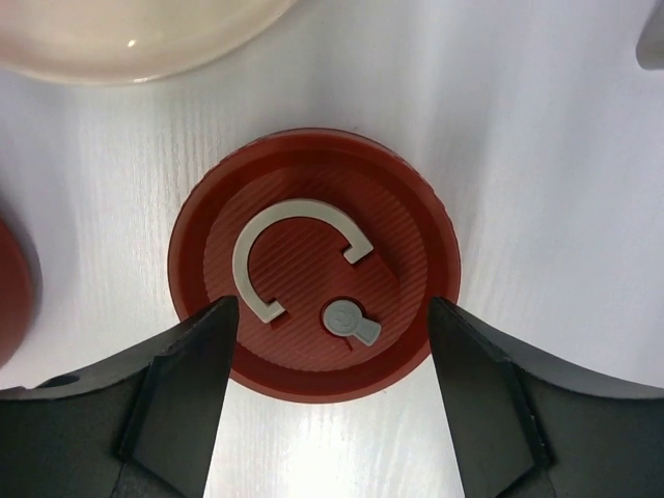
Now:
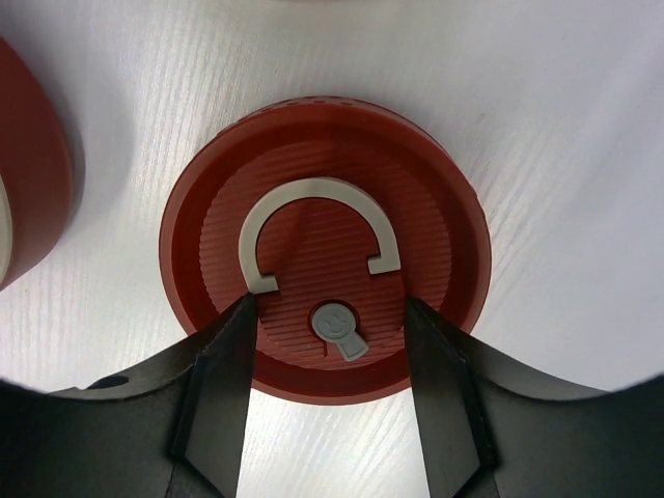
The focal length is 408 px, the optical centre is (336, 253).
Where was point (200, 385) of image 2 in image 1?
on the gripper
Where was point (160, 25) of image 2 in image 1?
[72, 134]
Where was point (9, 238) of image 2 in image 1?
out of view
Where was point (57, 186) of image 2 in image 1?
[13, 287]
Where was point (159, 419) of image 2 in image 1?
on the gripper
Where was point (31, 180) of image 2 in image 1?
out of view
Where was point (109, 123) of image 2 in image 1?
[51, 224]
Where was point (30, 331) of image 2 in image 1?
hidden
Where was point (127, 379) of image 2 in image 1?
on the gripper
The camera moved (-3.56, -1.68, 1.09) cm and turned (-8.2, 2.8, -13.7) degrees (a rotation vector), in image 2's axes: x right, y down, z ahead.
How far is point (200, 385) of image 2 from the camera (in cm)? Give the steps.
Match in image 1: it moves with the camera, so can't triangulate
Depth ≈ 8.2 cm
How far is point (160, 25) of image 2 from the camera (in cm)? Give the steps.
Match in image 1: (72, 134)
Lens distortion: small
Without the rotation = (72, 134) rotated by (8.2, -2.8, 13.7) degrees = (71, -7)
Disparity in x = 71 − 160 = -89 px
Pixels from centre = 71 − 336 = -265 px
Depth = (focal length × move right − pixels from centre × move ahead) ÷ disparity = (408 × (-3.56) − (-265) × 1.09) ÷ (-89) = (-1452.48 − (-288.85)) ÷ (-89) = -1163.63 ÷ (-89) = 13.1 cm
